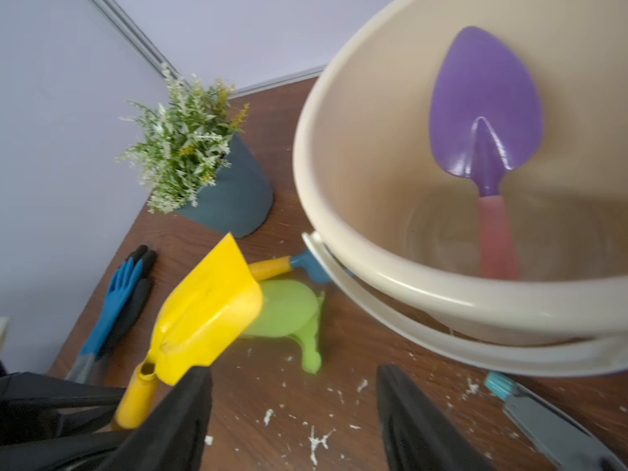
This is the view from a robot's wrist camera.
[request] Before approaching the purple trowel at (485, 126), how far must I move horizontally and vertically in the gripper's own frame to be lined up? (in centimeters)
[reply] In the gripper's frame, pointing the fingers straight at the purple trowel at (485, 126) calls for a shift of 14.8 cm to the right and 5.1 cm up.
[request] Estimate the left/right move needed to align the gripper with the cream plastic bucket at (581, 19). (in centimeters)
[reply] Something like 17.3 cm to the right.
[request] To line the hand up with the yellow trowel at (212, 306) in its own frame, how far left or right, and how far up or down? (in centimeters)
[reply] The sideways and vertical offset from the gripper's axis to the yellow trowel at (212, 306) is 4.3 cm to the left and 3.6 cm down.
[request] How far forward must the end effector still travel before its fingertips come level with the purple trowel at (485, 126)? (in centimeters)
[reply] Around 15.3 cm to go.
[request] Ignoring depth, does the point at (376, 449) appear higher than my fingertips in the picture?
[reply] No.
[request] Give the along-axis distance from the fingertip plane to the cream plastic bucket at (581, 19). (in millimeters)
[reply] The cream plastic bucket at (581, 19) is 134 mm ahead.
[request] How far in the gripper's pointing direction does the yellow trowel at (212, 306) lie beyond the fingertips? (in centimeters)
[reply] 7.1 cm forward.
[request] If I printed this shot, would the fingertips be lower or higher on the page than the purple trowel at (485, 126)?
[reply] In the shot, the fingertips appear lower than the purple trowel at (485, 126).
